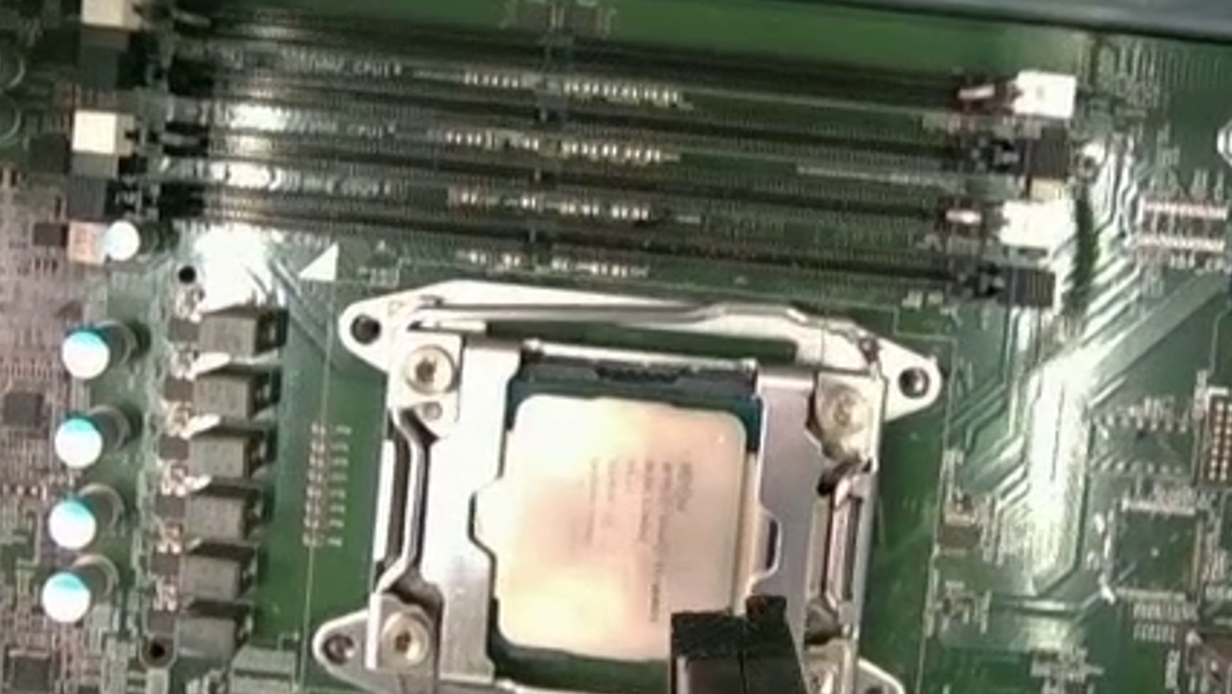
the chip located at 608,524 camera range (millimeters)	190
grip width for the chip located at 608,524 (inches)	1.7
